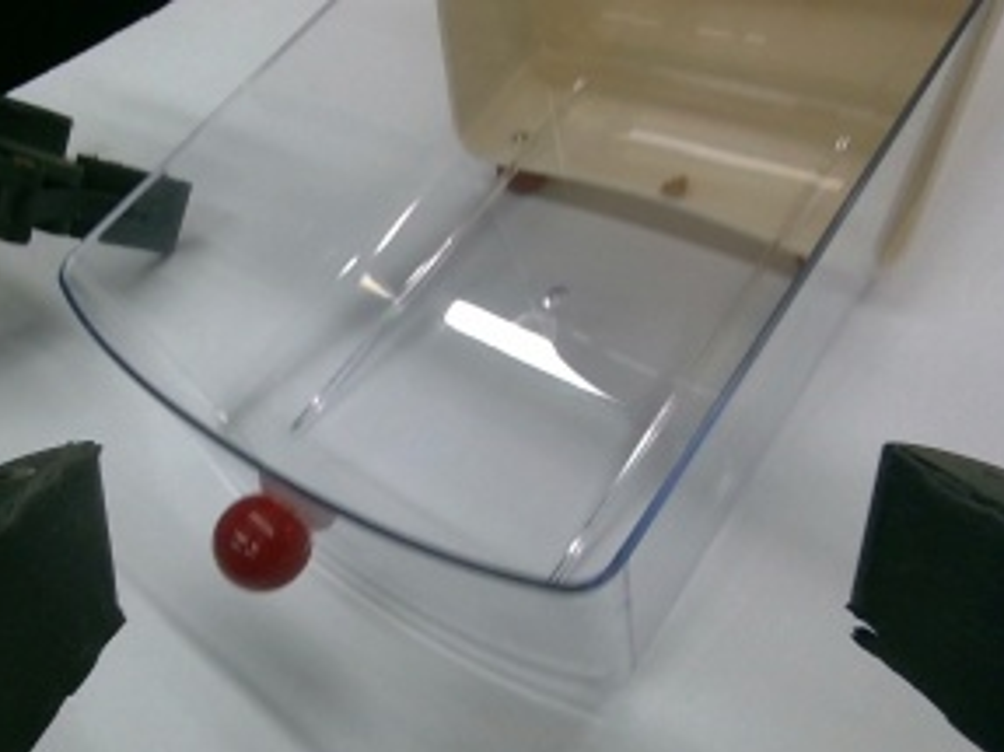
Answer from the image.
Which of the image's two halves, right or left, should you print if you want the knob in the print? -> left
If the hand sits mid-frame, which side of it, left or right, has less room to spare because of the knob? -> left
